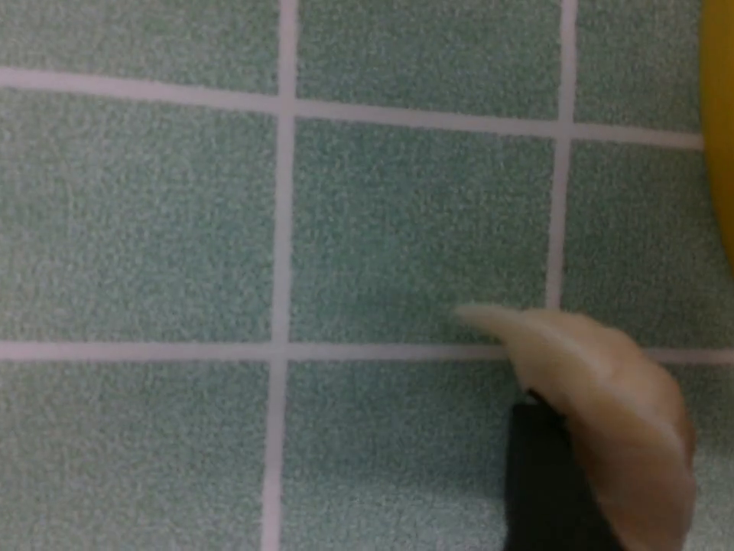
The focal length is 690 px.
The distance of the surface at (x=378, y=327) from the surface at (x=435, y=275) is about 0.5 in.
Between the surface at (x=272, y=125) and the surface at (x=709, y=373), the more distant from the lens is the surface at (x=709, y=373).
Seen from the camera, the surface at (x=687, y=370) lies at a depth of 5.2 in.
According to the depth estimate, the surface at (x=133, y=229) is 4.2 in from the camera.
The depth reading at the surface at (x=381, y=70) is 4.6 in.
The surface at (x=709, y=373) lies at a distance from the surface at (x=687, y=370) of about 0.2 in.
